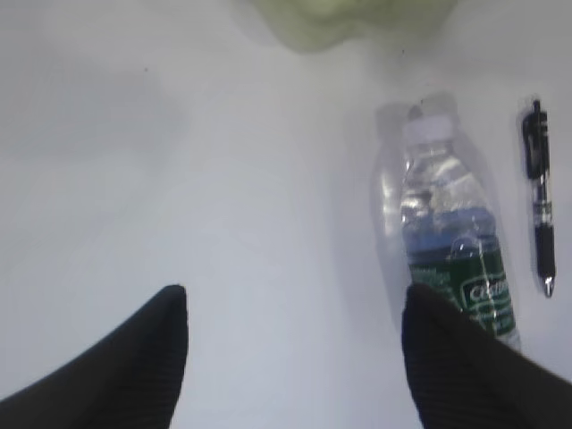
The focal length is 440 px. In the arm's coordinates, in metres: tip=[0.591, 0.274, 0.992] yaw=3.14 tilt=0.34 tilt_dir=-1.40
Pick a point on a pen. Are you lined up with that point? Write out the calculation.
Pen: at (534, 124)
Where the gripper would land: (307, 231)
Offset right in the picture ≈ 0.162 m
Offset up in the picture ≈ 0.080 m
Picture right, in the arm's axes = (cos(yaw), sin(yaw)) = (cos(3.14), sin(3.14)) = (-1.000, 0.002)
Picture up, in the arm's axes = (-sin(yaw), cos(yaw)) = (-0.002, -1.000)
Move = offset right · picture right + offset up · picture up = 0.162 · (-1.000, 0.002) + 0.080 · (-0.002, -1.000) = (-0.162, -0.080) m
Target = tip + move = (0.591, 0.274) + (-0.162, -0.080) = (0.429, 0.194) m
Length of the move = √((-0.162)² + (-0.080)²) = 0.181 m
Lined up (within 0.02 m)? 0.181 ≥ 0.02, so no
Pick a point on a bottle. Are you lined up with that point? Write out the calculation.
Bottle: at (448, 219)
Where the gripper would land: (307, 231)
Offset right in the picture ≈ 0.090 m
Offset up in the picture ≈ 0.014 m
Picture right, in the arm's axes = (cos(yaw), sin(yaw)) = (cos(3.14), sin(3.14)) = (-1.000, 0.002)
Picture up, in the arm's axes = (-sin(yaw), cos(yaw)) = (-0.002, -1.000)
Move = offset right · picture right + offset up · picture up = 0.090 · (-1.000, 0.002) + 0.014 · (-0.002, -1.000) = (-0.090, -0.014) m
Target = tip + move = (0.591, 0.274) + (-0.090, -0.014) = (0.501, 0.260) m
Length of the move = √((-0.090)² + (-0.014)²) = 0.091 m
Lined up (within 0.02 m)? 0.091 ≥ 0.02, so no
